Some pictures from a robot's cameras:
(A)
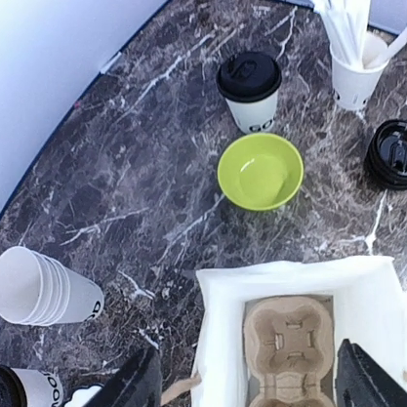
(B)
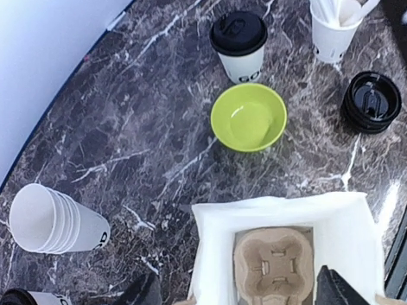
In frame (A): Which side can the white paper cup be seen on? Right
